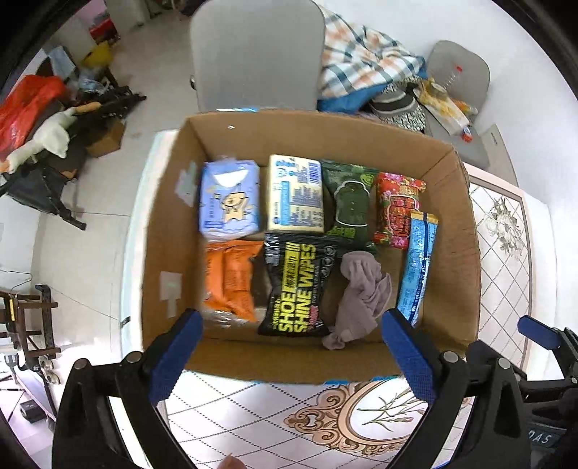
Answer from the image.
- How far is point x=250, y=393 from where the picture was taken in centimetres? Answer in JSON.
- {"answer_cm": 23.6}
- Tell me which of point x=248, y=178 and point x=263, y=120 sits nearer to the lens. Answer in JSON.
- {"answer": "point x=263, y=120"}
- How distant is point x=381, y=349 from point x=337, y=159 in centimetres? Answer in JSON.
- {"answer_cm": 23.2}
